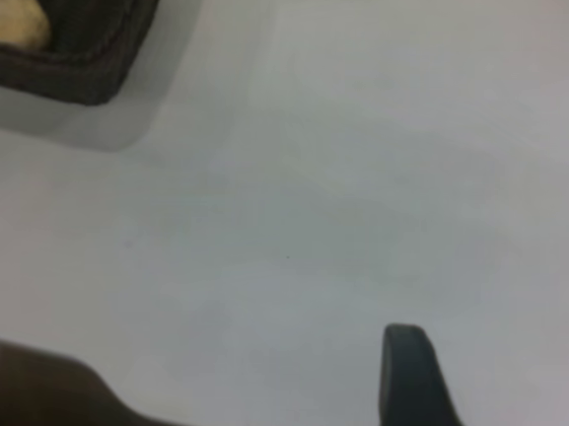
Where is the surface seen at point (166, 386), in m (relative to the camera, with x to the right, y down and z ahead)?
(-0.077, 0.115, 0.406)

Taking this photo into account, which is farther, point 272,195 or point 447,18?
point 447,18

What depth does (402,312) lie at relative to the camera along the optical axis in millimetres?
435

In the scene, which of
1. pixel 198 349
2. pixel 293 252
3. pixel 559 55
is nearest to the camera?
pixel 198 349

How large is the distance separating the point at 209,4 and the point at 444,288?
1.049 ft

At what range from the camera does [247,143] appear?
491 millimetres

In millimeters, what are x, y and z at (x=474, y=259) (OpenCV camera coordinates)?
(139, 34, 456)

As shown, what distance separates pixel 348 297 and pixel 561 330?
14.8cm

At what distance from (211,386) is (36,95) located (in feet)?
0.905

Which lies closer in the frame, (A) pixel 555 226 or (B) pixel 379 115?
(A) pixel 555 226

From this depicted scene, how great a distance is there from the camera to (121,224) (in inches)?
17.91

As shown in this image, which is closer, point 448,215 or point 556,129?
point 448,215

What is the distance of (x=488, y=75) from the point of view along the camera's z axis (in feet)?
1.744

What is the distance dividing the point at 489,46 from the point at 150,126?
300mm

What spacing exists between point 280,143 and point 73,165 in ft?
0.529

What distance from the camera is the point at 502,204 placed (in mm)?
477

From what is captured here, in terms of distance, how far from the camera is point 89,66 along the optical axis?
40.2cm

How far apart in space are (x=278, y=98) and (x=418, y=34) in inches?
5.59

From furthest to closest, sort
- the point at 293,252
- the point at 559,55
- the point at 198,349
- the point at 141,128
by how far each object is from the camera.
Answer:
the point at 559,55, the point at 141,128, the point at 293,252, the point at 198,349

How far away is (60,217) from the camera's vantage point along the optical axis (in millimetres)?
455

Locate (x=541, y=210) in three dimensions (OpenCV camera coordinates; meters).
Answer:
(0.195, -0.002, 0.476)

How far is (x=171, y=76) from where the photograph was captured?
516 millimetres

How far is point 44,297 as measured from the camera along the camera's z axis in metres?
0.428
